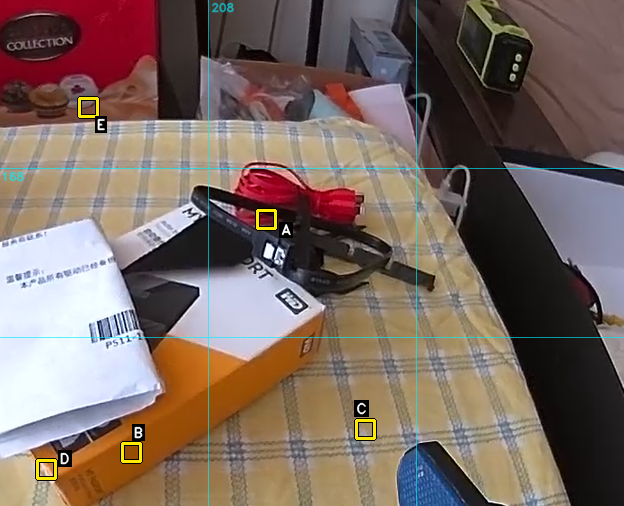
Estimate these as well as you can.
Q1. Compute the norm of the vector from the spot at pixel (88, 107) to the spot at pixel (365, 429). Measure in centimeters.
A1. Roughly 65.2 centimeters.

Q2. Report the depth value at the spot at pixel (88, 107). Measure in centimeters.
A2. Roughly 72.6 centimeters from the viewpoint.

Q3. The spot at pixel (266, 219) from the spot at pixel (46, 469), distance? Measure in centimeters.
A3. Close to 21.0 centimeters.

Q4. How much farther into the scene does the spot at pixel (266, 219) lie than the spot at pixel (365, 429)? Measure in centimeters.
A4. 8.3 centimeters more distance.

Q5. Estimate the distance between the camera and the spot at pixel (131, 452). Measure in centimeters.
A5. The spot at pixel (131, 452) sits about 19.9 centimeters away.

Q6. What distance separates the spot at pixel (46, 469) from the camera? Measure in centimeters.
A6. About 17.5 centimeters from the camera.

